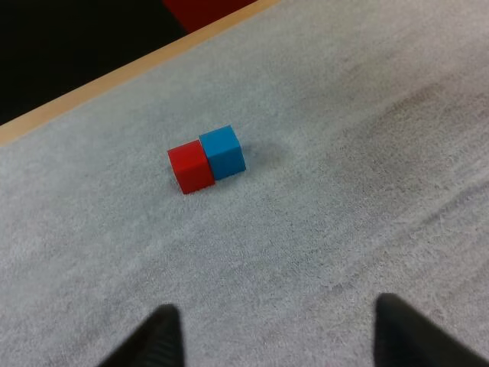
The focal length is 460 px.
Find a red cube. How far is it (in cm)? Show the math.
Location: (189, 162)
Edge pixels: (183, 145), (199, 189)
Apparent span = sqrt((199 - 183)**2 + (189 - 145)**2) = 47 px
Actual span ~ 5.3 cm
Depth = focal length * actual span / apparent span = 460 * 5.3 / 47 = 51.9 cm
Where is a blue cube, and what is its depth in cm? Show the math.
Location: (219, 143)
Edge pixels: (215, 130), (231, 174)
Apparent span = sqrt((231 - 215)**2 + (174 - 130)**2) = 47 px
Actual span ~ 5.4 cm
Depth = focal length * actual span / apparent span = 460 * 5.4 / 47 = 52.9 cm
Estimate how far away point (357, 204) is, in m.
0.493
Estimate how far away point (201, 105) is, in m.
0.633
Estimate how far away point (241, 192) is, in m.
0.527
